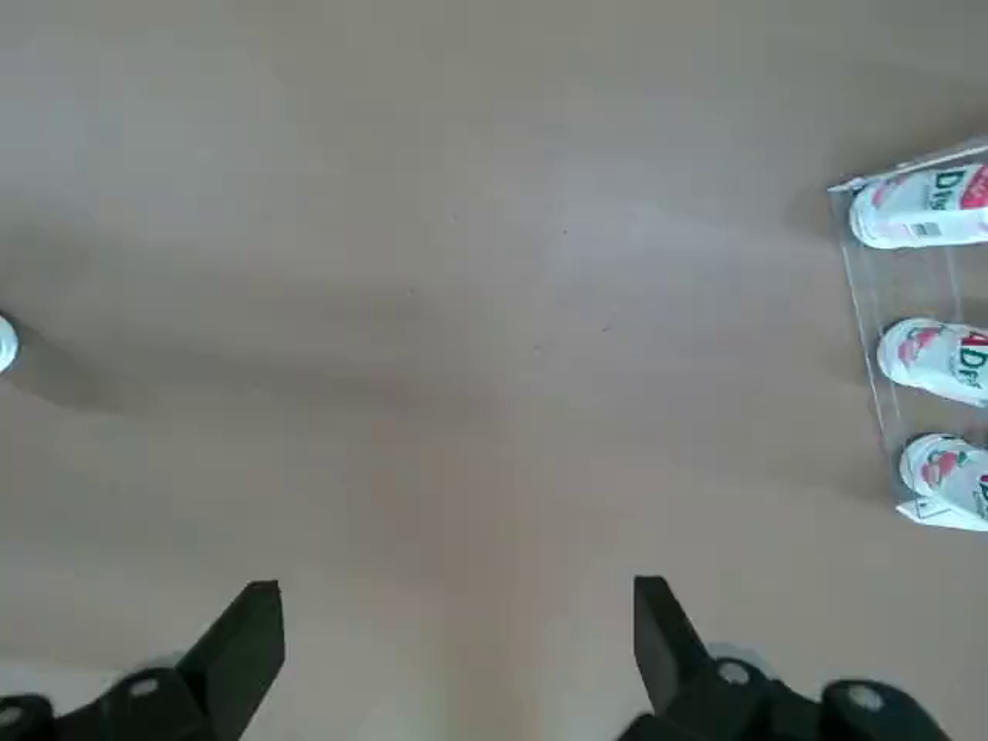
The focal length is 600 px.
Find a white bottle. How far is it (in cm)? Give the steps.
Pixel: (928, 207)
Edge pixels: (917, 171), (921, 245)
Apparent size = sqrt((921 - 917)^2 + (245 - 171)^2) = 74 px
Actual size: about 6.0 cm
Depth = focal length * actual size / apparent size = 600 * 6.0 / 74 = 48.6 cm
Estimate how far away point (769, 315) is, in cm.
58.5
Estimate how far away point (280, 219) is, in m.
0.556
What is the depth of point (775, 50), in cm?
53.7
